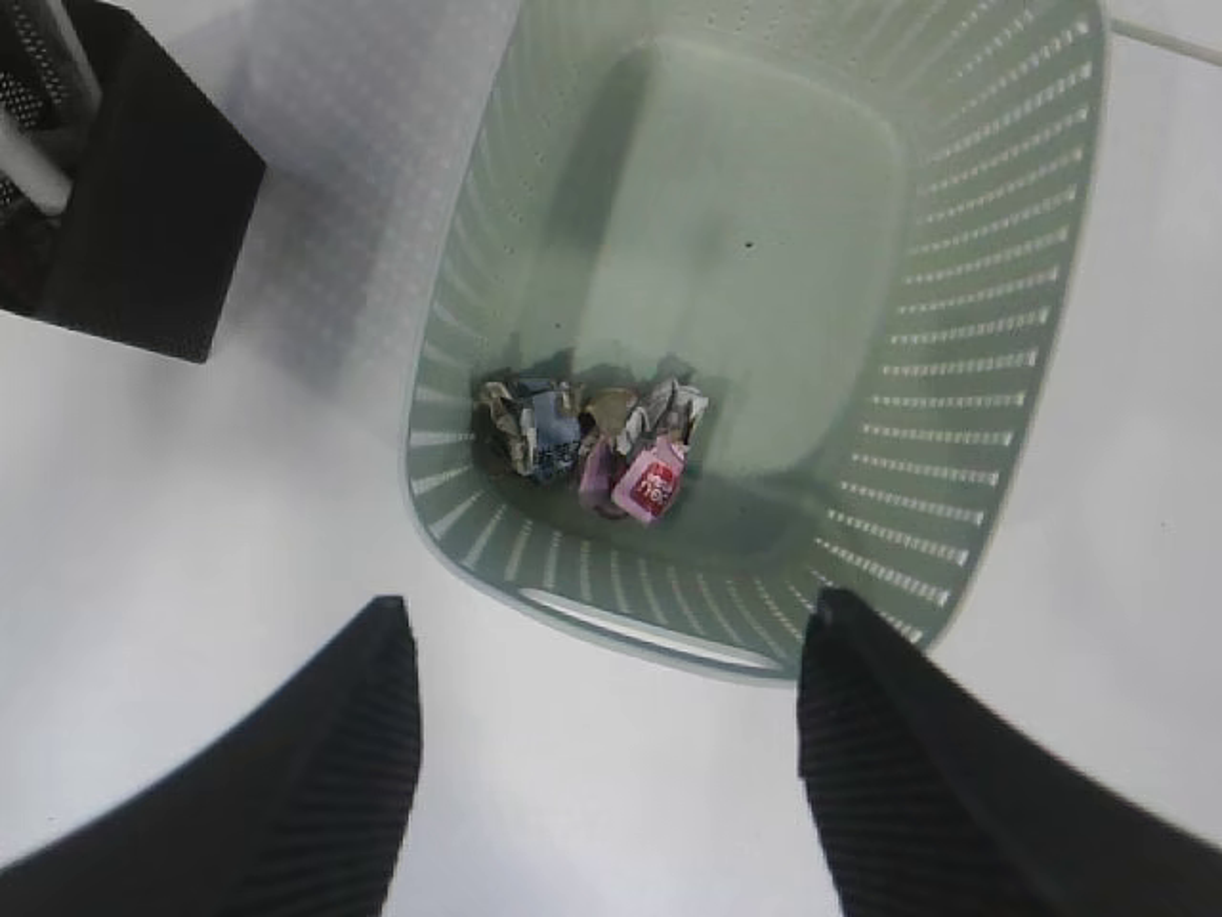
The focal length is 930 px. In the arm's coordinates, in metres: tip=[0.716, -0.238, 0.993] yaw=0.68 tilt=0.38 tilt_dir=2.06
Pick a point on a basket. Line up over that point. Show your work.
Basket: at (804, 205)
Spot straight below the gripper: (551, 469)
Gap right in the image: about 0.090 m
Gap up in the image: about 0.089 m
Image right, in the arm's axes = (cos(yaw), sin(yaw)) = (cos(0.68), sin(0.68)) = (0.778, 0.629)
Image up, in the arm's axes = (-sin(yaw), cos(yaw)) = (-0.629, 0.778)
Move = gap right * image right + gap up * image up = 0.090 * (0.778, 0.629) + 0.089 * (-0.629, 0.778) = (0.014, 0.126) m
Target = tip + move = (0.716, -0.238) + (0.014, 0.126) = (0.730, -0.112) m
Length of the move = sqrt(0.014^2 + 0.126^2) = 0.127 m
Already lined up (within 0.02 m)? 0.127 >= 0.02, so no
